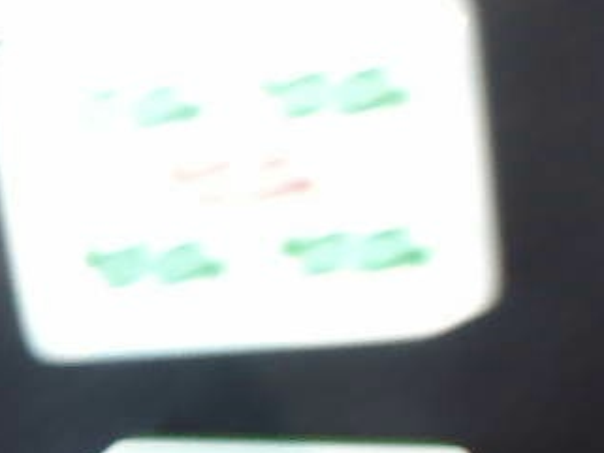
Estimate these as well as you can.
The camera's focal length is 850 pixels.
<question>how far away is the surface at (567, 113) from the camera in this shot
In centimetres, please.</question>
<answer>9.8 cm</answer>
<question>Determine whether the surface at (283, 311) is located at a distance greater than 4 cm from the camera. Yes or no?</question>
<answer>Yes</answer>
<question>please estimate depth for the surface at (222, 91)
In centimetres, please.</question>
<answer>8.2 cm</answer>
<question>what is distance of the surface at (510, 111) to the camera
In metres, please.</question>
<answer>0.099 m</answer>
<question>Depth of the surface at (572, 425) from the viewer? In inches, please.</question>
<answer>3.9 in</answer>
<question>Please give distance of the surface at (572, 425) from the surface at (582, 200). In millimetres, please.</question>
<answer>27 mm</answer>
